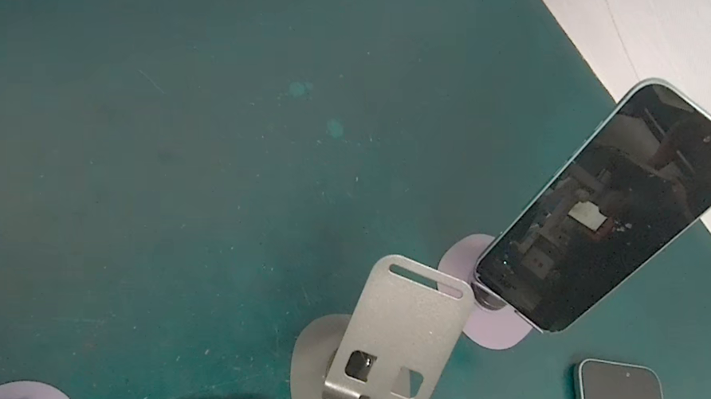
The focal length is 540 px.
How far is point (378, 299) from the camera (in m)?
0.278
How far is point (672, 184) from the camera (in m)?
0.279
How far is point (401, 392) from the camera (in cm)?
29.9
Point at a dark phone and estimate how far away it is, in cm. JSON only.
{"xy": [660, 162], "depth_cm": 27.7}
